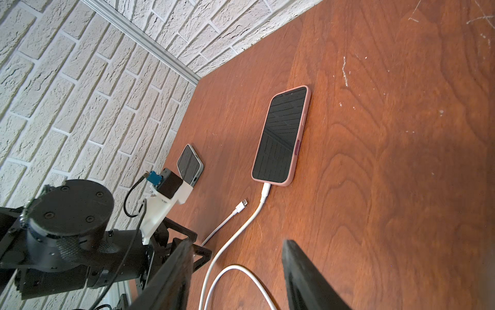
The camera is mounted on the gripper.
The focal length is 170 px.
What lateral correction lines the TCP up with the pink-cased phone at pixel (287, 181), in centimetres?
=> Right 6.4 cm.
please estimate depth for the pink-cased phone at pixel (287, 181)
Measure in centimetres.
=> 23.3 cm.
